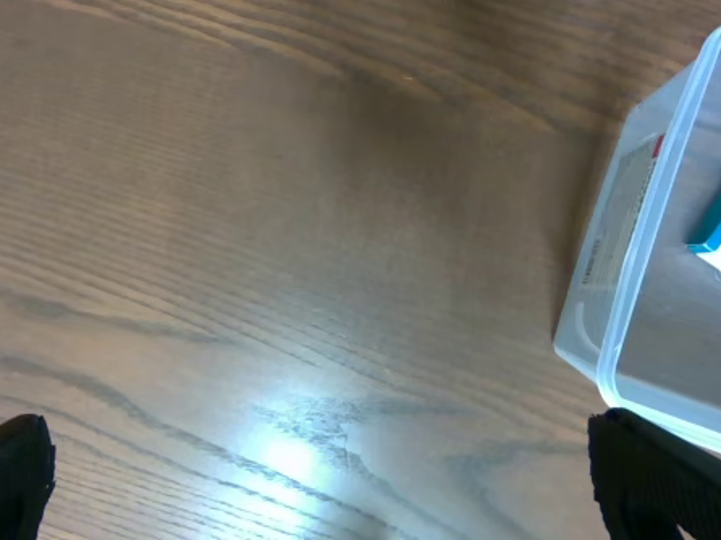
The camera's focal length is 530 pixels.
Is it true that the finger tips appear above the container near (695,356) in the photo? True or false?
False
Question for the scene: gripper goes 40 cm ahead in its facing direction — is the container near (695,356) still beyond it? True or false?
False
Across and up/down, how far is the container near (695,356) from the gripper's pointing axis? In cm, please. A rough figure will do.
22 right / 12 down
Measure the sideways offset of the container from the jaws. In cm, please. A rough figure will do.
22 right
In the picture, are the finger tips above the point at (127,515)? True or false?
True
